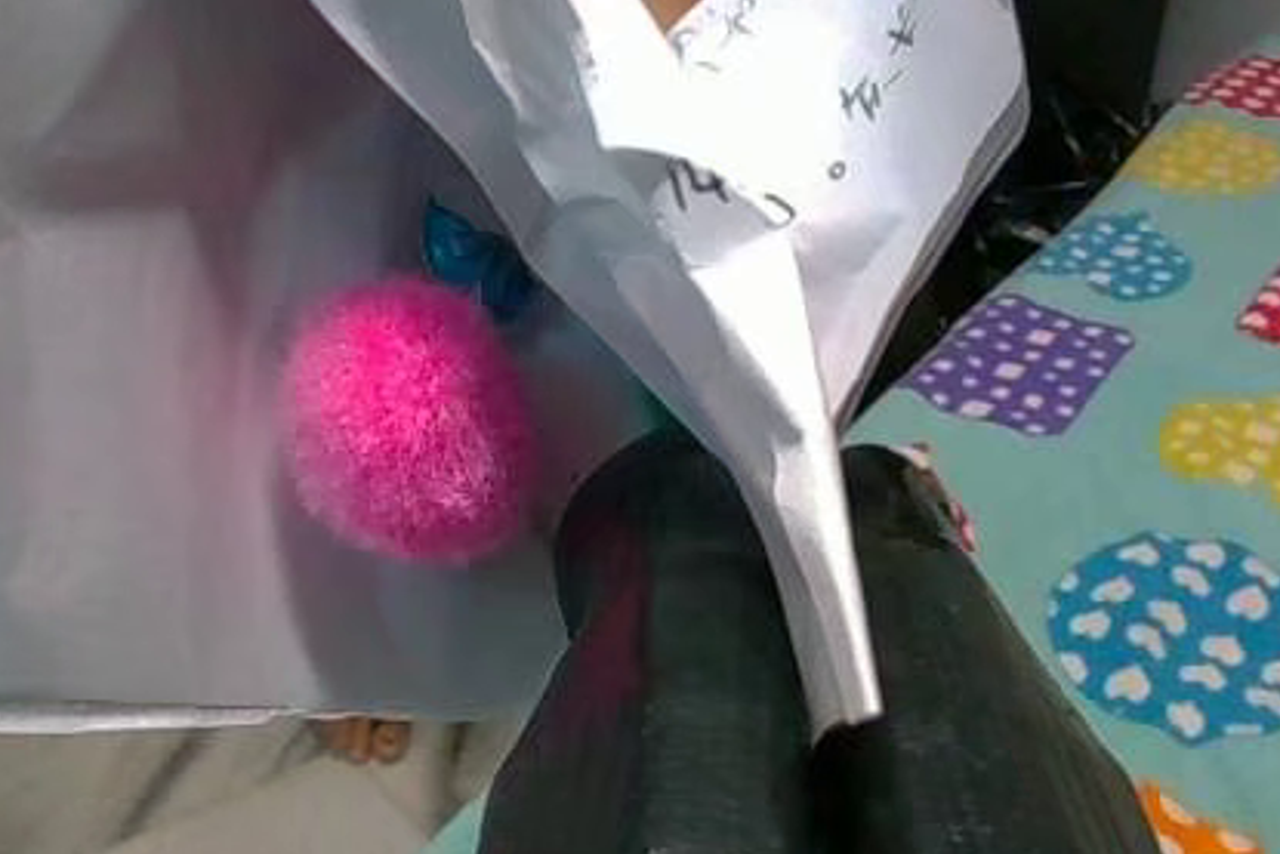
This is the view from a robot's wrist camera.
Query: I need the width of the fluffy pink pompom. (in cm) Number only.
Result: 1.9
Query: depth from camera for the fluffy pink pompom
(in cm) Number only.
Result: 9.7
